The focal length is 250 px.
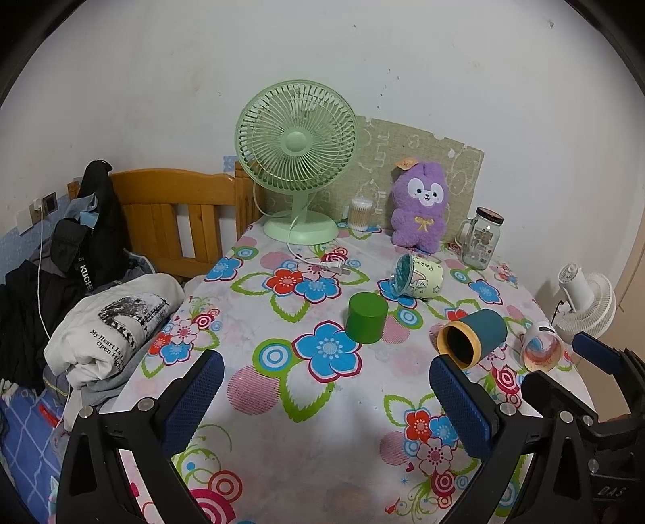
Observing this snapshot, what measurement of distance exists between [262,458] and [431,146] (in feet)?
2.257

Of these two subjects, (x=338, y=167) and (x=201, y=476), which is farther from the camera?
(x=338, y=167)

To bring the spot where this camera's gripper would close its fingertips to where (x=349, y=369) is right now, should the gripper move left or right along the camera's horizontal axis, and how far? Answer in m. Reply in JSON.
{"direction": "right", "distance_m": 0.029}

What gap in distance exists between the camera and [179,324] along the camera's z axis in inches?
11.43

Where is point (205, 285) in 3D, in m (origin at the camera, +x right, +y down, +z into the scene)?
(-0.192, 0.008, 0.368)

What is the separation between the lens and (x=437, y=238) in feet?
1.788

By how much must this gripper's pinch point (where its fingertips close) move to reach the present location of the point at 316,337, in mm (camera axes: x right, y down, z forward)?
(-10, 38, 181)

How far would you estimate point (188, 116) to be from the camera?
19.99 inches

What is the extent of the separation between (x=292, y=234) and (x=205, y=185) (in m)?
0.319

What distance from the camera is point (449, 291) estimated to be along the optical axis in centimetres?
43.5

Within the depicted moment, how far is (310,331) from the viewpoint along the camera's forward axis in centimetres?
32.0

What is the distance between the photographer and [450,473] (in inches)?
6.53

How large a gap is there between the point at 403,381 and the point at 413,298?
0.177 meters

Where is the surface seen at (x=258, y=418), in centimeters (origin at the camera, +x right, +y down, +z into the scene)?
(-6.5, 13.5, 21.1)

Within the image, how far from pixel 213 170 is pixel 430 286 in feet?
2.048

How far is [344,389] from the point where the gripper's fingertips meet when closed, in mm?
148

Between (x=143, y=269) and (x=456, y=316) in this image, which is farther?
(x=143, y=269)

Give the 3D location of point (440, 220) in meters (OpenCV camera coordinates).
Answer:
(0.274, -0.143, 0.530)

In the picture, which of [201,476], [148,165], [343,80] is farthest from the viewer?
[148,165]

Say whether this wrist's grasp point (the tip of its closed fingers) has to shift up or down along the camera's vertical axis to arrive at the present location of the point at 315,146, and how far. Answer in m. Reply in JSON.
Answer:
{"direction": "up", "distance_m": 0.259}

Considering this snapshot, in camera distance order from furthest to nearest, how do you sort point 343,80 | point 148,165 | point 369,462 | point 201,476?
1. point 148,165
2. point 343,80
3. point 369,462
4. point 201,476

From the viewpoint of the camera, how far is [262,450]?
183 millimetres

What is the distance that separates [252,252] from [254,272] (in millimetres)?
72

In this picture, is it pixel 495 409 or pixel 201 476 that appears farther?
pixel 201 476

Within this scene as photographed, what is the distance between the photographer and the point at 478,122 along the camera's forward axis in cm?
45.6

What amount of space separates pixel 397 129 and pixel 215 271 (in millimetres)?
523

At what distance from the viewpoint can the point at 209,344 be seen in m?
0.277
